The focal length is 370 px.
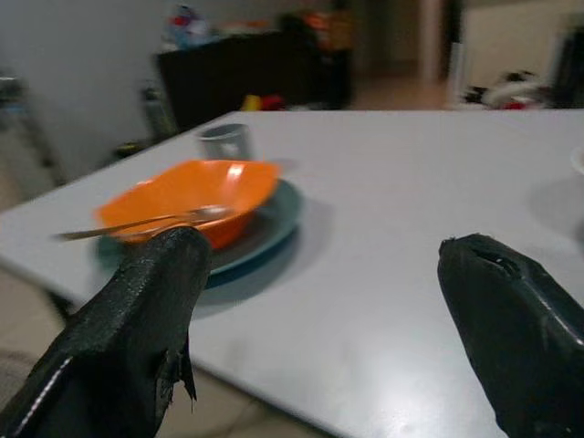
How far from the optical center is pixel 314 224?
42.2cm

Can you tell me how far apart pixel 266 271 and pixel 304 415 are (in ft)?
0.503

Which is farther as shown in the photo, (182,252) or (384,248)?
(384,248)

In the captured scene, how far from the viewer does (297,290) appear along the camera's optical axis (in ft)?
1.067

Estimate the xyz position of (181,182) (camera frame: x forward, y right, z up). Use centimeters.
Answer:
(45.4, -13.9, 4.4)

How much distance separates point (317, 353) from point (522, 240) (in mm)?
225

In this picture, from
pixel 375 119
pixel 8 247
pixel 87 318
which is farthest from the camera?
pixel 375 119

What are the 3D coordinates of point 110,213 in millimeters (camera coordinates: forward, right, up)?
(378, -188, 5)

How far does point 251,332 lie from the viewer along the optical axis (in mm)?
288

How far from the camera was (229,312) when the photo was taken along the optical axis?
1.017ft

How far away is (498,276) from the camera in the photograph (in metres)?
0.074

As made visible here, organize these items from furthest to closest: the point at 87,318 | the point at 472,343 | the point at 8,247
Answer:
the point at 8,247
the point at 472,343
the point at 87,318

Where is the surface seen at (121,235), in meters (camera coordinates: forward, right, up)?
(0.334, -0.156, -0.015)

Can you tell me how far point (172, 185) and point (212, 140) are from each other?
10.2cm

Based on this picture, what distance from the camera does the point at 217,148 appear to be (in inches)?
20.46

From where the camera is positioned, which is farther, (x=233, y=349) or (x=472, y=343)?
(x=233, y=349)

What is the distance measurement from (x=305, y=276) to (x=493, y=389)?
265 mm

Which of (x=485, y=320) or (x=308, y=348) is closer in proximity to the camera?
(x=485, y=320)

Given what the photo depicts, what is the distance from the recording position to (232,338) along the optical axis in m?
0.285

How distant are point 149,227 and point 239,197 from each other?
10.8 centimetres

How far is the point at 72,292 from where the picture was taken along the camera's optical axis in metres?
0.364

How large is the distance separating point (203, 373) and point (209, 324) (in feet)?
0.137

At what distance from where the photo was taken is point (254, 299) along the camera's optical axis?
32.0 cm
